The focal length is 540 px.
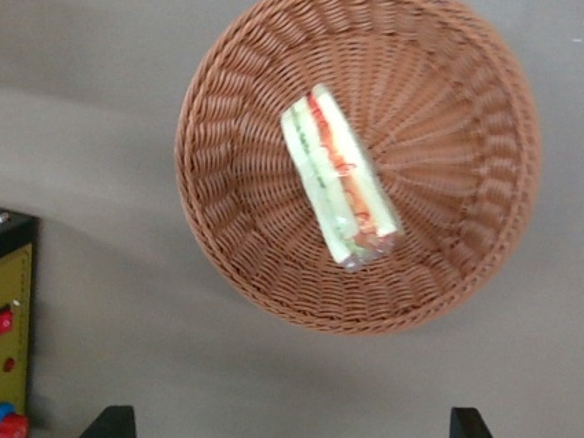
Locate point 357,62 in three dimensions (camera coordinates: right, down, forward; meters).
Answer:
(0.055, -0.131, 0.451)

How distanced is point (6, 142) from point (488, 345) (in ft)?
1.636

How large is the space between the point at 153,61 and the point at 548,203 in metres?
0.376

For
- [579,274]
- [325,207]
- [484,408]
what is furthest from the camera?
[484,408]

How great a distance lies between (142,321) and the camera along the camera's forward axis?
0.550 meters

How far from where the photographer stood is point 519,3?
43.6 centimetres

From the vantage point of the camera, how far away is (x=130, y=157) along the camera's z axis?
0.507 meters

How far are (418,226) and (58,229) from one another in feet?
1.125

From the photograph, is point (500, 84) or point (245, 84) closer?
point (500, 84)

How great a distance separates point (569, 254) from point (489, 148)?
13.7 cm

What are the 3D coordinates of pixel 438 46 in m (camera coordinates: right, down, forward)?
(0.120, -0.140, 0.431)

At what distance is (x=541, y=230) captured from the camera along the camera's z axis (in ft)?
1.579

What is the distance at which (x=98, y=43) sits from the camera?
48.4 cm

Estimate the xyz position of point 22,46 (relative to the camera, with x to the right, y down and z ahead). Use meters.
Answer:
(-0.233, -0.150, 0.492)

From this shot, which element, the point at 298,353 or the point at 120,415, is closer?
the point at 120,415

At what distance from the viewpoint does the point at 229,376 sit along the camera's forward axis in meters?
0.557

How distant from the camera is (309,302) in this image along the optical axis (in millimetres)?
483

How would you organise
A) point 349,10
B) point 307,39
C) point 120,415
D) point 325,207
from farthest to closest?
point 307,39 → point 349,10 → point 325,207 → point 120,415

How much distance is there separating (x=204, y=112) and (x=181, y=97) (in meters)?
0.055

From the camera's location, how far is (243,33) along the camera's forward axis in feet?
1.371

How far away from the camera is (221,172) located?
0.483m

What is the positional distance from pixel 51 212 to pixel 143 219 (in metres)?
0.089

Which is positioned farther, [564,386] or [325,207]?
[564,386]
